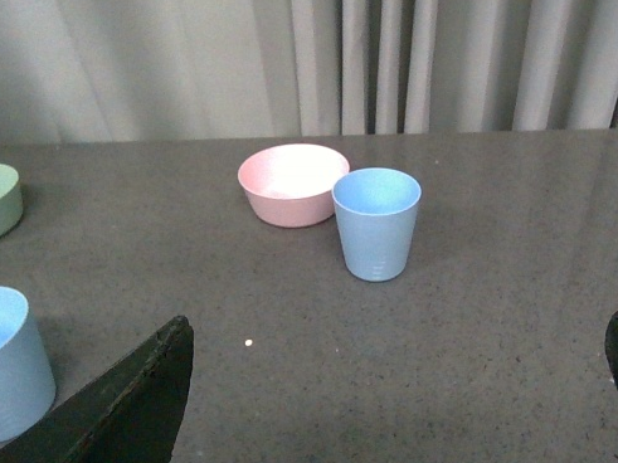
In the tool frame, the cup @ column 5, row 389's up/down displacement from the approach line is eighteen centimetres down.
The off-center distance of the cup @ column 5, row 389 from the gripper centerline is twenty-three centimetres to the left.
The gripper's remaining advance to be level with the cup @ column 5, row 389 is fourteen centimetres.
